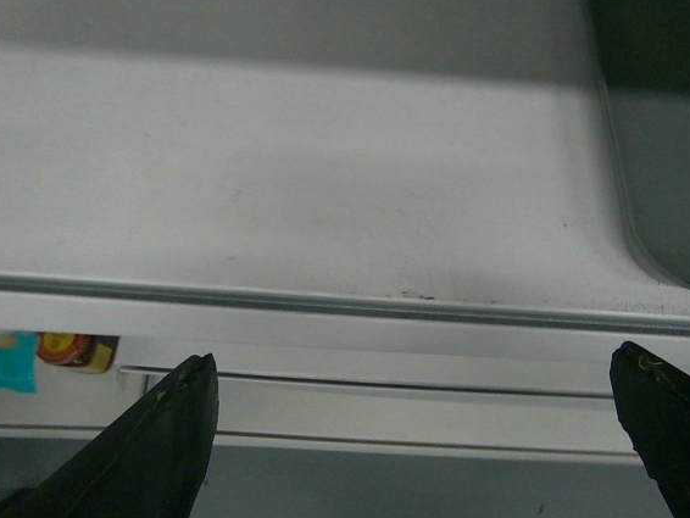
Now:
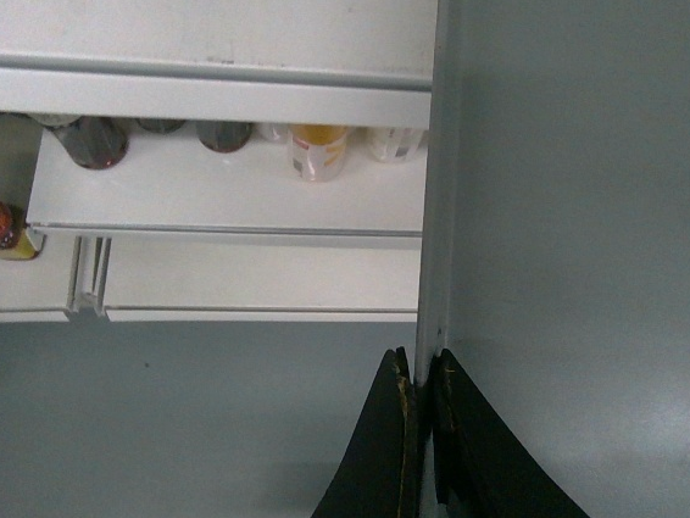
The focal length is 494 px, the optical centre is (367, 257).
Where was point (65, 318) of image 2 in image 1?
hidden
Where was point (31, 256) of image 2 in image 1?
[101, 371]
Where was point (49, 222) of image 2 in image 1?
[132, 365]
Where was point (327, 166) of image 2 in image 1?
hidden
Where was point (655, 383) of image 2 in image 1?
out of view
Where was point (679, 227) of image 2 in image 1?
out of view
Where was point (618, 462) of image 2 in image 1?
out of view
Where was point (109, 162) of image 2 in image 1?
hidden
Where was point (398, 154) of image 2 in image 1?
hidden
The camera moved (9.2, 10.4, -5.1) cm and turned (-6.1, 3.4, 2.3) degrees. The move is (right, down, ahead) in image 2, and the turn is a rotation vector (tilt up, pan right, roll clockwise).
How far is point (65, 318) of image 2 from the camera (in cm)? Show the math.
In image 1: hidden, so can't triangulate
Estimated depth: about 74.9 cm
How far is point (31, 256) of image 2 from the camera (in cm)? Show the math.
In image 1: (101, 371)
Lens distortion: small
Corrected for the turn = (101, 371) rotated by (6.1, -3.4, -2.3) degrees = (72, 331)
Shift in y = 331 - 256 = 75 px
Pixels from centre = 331 - 257 = 74 px
Depth = (focal length * move down - pixels from centre * move ahead) / shift = (494 * 10.4 - 74 * (-5.1)) / 75 = (5137.6 - (-377.4)) / 75 = 5515 / 75 = 73.5 cm
